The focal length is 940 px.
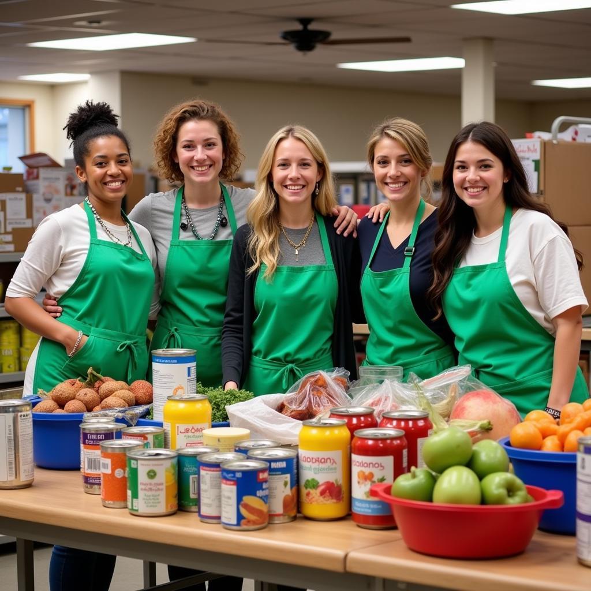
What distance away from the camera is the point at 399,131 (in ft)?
9.60

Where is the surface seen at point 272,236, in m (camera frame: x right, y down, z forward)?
(-0.07, -0.19, 2.99)

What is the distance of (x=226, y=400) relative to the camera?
7.68 ft

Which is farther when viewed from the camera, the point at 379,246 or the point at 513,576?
the point at 379,246

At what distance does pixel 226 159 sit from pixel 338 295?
2.20ft

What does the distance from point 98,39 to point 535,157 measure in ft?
17.7

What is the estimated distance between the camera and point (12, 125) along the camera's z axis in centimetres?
1255

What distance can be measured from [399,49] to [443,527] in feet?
28.2

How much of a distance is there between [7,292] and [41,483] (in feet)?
3.00

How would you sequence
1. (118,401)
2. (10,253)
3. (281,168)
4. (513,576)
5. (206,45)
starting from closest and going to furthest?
(513,576), (118,401), (281,168), (10,253), (206,45)

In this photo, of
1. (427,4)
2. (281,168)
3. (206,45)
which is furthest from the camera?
(206,45)

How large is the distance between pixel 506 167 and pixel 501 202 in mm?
107

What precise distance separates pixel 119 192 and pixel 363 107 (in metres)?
10.7

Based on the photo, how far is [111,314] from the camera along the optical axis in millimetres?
2975

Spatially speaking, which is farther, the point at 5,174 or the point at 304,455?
the point at 5,174

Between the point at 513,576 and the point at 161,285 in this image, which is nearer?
the point at 513,576

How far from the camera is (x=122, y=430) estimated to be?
214 cm

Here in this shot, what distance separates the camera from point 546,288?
2605mm

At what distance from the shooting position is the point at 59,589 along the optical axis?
9.29 ft

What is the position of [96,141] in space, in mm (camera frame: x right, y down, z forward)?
(-647, -502, 3066)

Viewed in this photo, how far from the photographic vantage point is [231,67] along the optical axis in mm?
10867

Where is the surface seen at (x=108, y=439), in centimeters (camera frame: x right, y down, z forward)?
(-42, 33, 214)

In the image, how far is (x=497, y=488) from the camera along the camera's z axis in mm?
1657
